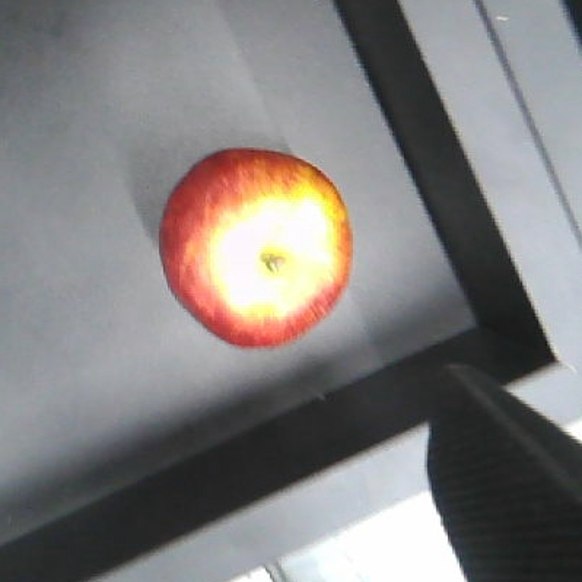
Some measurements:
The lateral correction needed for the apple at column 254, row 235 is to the right.
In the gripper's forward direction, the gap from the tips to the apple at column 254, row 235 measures 12 cm.
